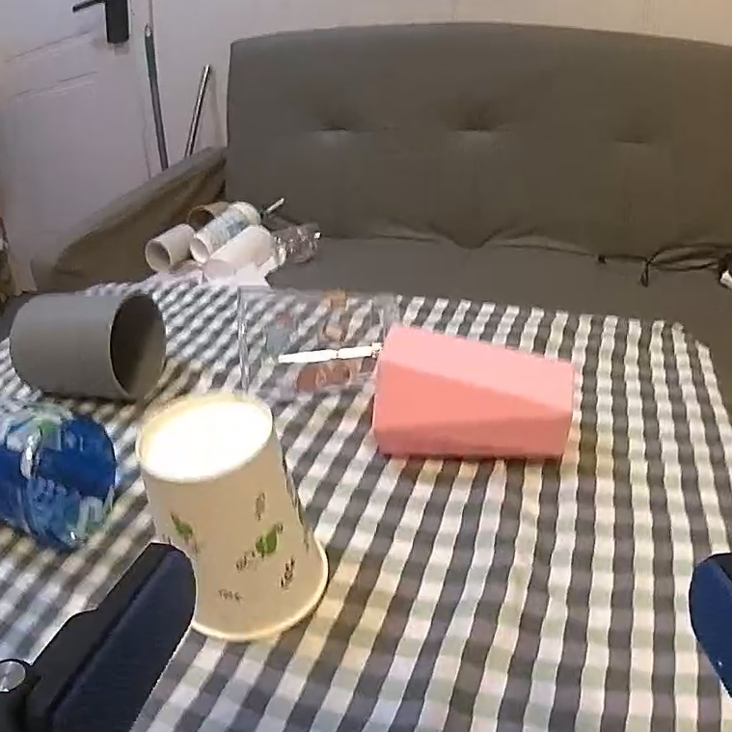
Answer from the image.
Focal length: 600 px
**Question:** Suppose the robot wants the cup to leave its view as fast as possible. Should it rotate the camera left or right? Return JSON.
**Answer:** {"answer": "right"}

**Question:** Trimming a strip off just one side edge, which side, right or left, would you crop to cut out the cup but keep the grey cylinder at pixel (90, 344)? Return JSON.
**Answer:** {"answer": "right"}

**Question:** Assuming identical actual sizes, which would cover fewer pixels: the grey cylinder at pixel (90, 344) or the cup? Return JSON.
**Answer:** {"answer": "the grey cylinder"}

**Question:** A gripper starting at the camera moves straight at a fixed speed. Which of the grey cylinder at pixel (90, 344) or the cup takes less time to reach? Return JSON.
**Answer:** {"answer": "the cup"}

